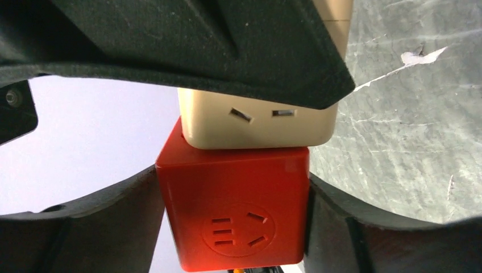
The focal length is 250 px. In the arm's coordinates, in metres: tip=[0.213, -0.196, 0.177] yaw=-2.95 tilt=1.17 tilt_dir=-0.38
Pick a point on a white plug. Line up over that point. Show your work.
White plug: pixel (229, 121)
Spot straight below the gripper: (400, 129)
Offset right in the picture ≈ 0.048 m (as if seen from straight overhead; perspective puts the point's pixel left of the landing spot)
Offset up in the picture ≈ 0.045 m
Picture right, in the arm's axes = (cos(yaw), sin(yaw)) = (cos(-2.95), sin(-2.95)) = (-0.982, -0.190)
Picture up, in the arm's axes = (-sin(yaw), cos(yaw)) = (0.190, -0.982)
Move = offset right · picture right + offset up · picture up = 0.048 · (-0.982, -0.190) + 0.045 · (0.190, -0.982) = (-0.039, -0.053) m
Target = tip + move = (0.213, -0.196) + (-0.039, -0.053) = (0.174, -0.249) m
Distance to move = √((-0.039)² + (-0.053)²) = 0.066 m
Lined up before the move (within 0.02 m)? 0.066 ≥ 0.02, so no
